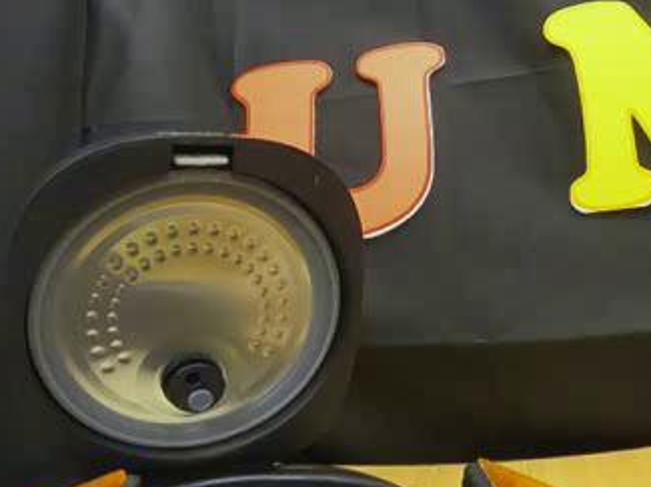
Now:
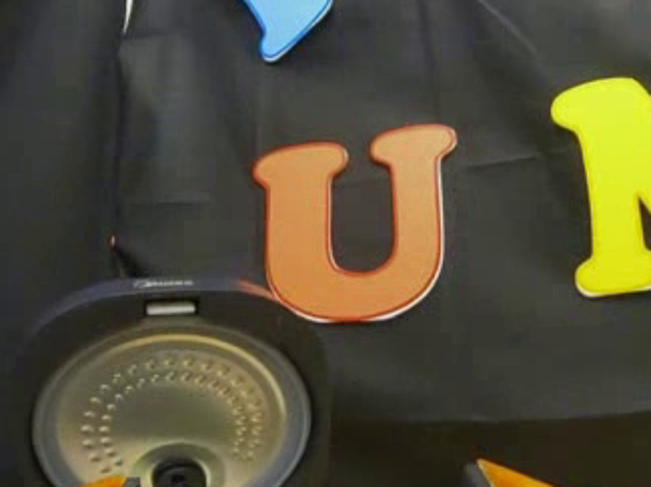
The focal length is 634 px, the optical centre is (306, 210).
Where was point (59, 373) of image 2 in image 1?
[59, 249]
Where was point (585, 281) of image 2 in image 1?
[580, 197]
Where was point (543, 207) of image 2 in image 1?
[535, 123]
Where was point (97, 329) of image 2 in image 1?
[109, 188]
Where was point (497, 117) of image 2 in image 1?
[486, 37]
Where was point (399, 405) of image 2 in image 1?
[388, 330]
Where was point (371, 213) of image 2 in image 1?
[357, 128]
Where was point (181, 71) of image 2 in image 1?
out of view
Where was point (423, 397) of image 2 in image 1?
[414, 321]
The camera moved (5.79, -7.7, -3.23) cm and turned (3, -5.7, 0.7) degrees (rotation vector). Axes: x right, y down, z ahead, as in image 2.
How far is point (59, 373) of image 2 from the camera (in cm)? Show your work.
Same point in image 1: (59, 249)
Lens distortion: too large to triangulate
Depth ~ 35.2 cm
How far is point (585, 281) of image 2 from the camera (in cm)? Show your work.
Same point in image 1: (580, 197)
Lens distortion: too large to triangulate
Depth ~ 67.4 cm
